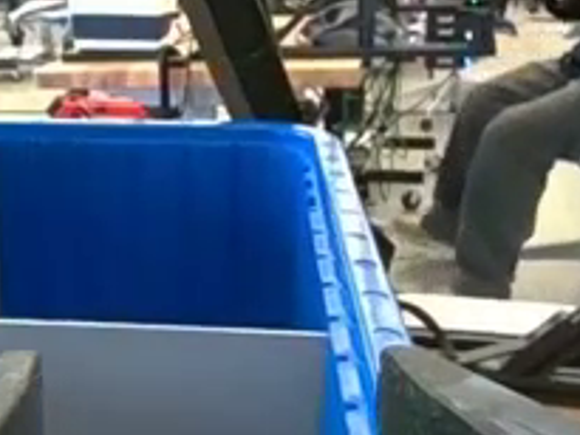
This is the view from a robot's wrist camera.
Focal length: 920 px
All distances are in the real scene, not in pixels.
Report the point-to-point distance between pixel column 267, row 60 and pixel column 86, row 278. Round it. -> ~18 cm
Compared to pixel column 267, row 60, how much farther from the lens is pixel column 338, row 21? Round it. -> ~177 cm
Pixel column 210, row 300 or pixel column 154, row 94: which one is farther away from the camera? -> pixel column 154, row 94
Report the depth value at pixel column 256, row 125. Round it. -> ~55 cm
